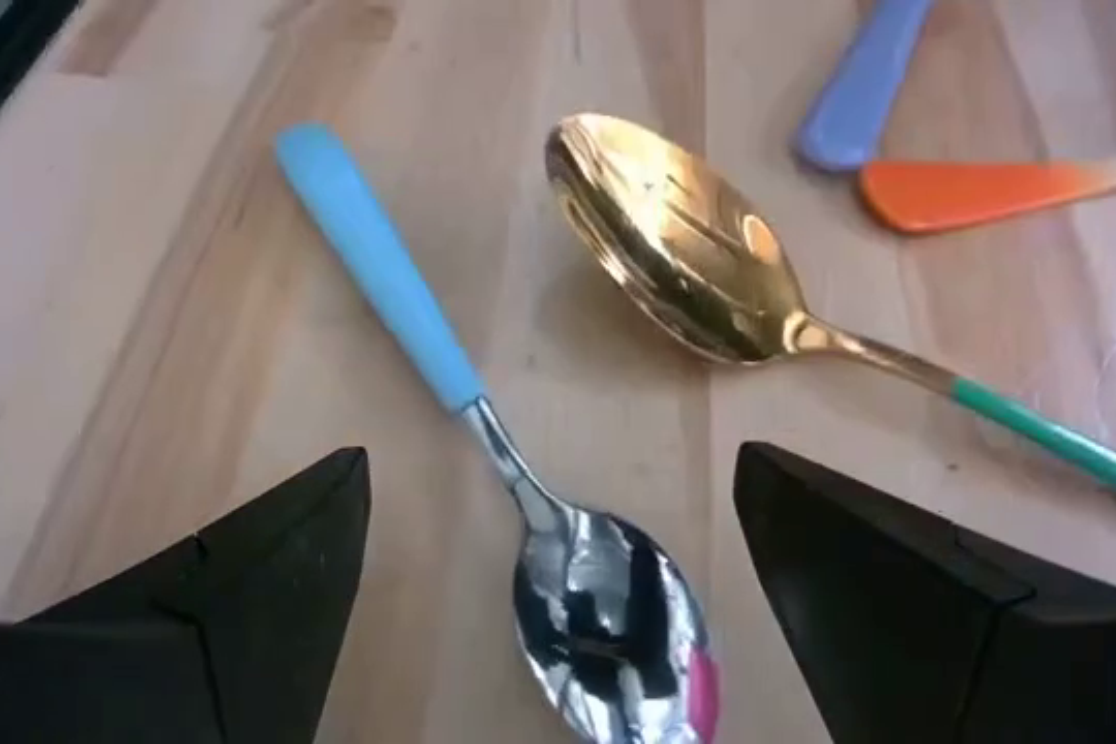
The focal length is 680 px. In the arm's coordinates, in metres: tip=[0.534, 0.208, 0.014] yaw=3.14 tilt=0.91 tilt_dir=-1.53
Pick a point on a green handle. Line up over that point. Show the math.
Green handle: pixel (1067, 443)
Spot straight below the gripper: (568, 506)
Gap right in the image ≈ 0.093 m
Gap up in the image ≈ 0.012 m
Image right, in the arm's axes = (cos(yaw), sin(yaw)) = (cos(3.14), sin(3.14)) = (-1.000, 0.002)
Image up, in the arm's axes = (-sin(yaw), cos(yaw)) = (-0.002, -1.000)
Move = gap right × image right + gap up × image up = 0.093 × (-1.000, 0.002) + 0.012 × (-0.002, -1.000) = (-0.093, -0.012) m
Goal = tip + move = (0.534, 0.208) + (-0.093, -0.012) = (0.441, 0.196) m
Length of the move = √((-0.093)² + (-0.012)²) = 0.094 m
Lined up before moving (within 0.02 m)? 0.094 ≥ 0.02, so no
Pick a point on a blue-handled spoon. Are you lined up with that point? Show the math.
Blue-handled spoon: pixel (468, 404)
Spot straight below the gripper: (568, 506)
Gap right in the image ≈ -0.018 m
Gap up in the image ≈ 0.020 m
Image right, in the arm's axes = (cos(yaw), sin(yaw)) = (cos(3.14), sin(3.14)) = (-1.000, 0.002)
Image up, in the arm's axes = (-sin(yaw), cos(yaw)) = (-0.002, -1.000)
Move = gap right × image right + gap up × image up = -0.018 × (-1.000, 0.002) + 0.020 × (-0.002, -1.000) = (0.018, -0.020) m
Goal = tip + move = (0.534, 0.208) + (0.018, -0.020) = (0.552, 0.188) m
Length of the move = √(0.018² + (-0.020)²) = 0.027 m
Lined up (within 0.02 m)? 0.027 ≥ 0.02, so no
